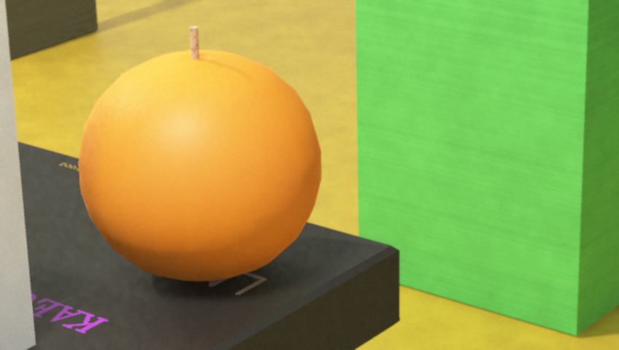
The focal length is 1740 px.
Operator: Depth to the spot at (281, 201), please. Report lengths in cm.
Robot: 52.7 centimeters
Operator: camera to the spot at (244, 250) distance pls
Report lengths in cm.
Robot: 52.9 centimeters
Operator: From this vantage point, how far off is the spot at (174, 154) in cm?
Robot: 51.5 centimeters
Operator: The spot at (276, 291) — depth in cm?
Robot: 54.7 centimeters
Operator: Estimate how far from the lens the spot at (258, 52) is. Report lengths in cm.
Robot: 317.9 centimeters
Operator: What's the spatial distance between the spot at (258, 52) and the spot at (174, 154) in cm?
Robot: 267.3 centimeters
